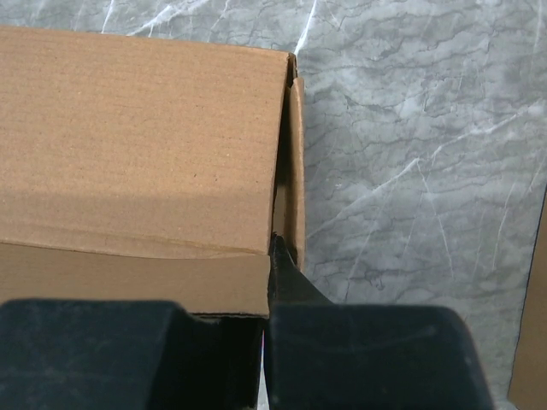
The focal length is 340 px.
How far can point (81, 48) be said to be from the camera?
13.2 centimetres

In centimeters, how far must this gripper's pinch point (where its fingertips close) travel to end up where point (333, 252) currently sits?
5.2

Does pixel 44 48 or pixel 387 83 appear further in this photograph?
pixel 387 83

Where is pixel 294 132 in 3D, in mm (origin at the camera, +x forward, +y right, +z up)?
(141, 6, 29)

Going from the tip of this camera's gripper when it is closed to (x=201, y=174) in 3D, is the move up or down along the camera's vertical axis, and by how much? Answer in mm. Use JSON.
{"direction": "up", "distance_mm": 29}

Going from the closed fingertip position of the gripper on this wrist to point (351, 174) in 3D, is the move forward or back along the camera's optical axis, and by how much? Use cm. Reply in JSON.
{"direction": "forward", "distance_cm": 3.7}

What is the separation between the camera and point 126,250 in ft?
0.369

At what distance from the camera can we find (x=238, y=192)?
12.1 centimetres

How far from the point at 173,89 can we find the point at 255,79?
3.2 cm

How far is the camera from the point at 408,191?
186 millimetres

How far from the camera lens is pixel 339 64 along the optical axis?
7.30 inches

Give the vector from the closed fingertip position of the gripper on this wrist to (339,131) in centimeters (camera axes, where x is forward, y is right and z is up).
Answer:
(3.7, 3.8, 5.8)

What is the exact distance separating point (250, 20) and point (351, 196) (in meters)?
0.112

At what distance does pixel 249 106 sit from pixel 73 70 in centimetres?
7.0

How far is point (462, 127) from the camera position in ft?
0.610

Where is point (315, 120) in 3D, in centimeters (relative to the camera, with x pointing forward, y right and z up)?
(18.6, 2.0, 4.5)

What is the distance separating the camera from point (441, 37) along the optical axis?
0.607 feet

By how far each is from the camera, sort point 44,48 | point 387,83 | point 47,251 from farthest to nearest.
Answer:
point 387,83, point 44,48, point 47,251

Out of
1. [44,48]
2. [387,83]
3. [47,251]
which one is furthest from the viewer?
[387,83]

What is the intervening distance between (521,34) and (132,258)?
22.7 centimetres

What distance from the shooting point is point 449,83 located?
0.609 ft

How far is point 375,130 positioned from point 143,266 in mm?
139

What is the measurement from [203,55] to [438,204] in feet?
0.468

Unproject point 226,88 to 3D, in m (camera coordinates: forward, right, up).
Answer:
(0.132, -0.021, 0.045)

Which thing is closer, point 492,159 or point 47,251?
point 47,251

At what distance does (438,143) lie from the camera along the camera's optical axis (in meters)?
0.186

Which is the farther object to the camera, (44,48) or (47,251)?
(44,48)
